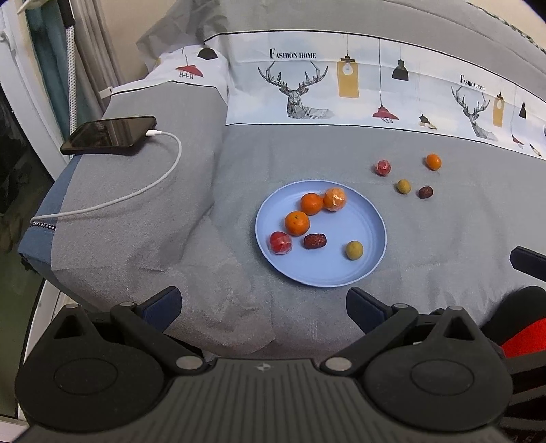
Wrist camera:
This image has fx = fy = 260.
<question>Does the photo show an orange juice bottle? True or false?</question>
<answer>false</answer>
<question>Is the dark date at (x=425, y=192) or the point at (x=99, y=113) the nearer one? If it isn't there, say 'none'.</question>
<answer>the dark date at (x=425, y=192)</answer>
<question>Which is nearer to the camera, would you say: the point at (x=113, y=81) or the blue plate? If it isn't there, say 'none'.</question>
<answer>the blue plate</answer>
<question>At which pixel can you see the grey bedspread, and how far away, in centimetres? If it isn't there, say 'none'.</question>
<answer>(x=143, y=218), 25.3 centimeters</answer>
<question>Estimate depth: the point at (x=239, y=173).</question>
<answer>47.9 centimeters</answer>
